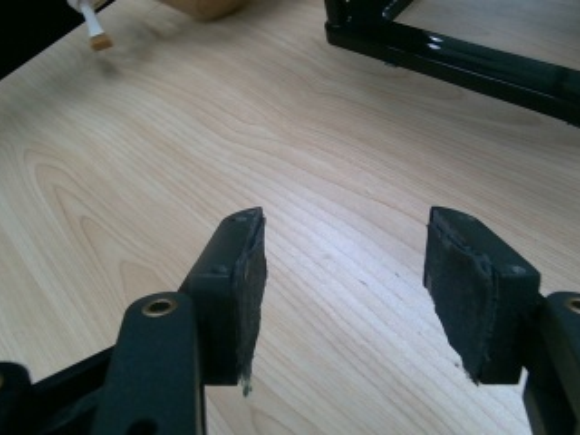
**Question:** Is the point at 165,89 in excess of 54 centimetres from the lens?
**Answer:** no

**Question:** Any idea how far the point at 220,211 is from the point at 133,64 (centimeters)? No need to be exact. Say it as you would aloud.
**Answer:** twenty-two centimetres

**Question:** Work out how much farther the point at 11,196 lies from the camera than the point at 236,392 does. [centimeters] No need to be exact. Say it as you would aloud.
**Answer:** thirteen centimetres

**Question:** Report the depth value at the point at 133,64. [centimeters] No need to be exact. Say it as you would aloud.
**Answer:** thirty-eight centimetres

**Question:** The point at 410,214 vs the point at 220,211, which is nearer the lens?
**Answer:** the point at 410,214

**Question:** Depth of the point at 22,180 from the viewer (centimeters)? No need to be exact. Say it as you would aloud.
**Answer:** thirty-three centimetres

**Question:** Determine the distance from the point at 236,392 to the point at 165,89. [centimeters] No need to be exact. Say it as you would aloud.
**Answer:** twenty-six centimetres

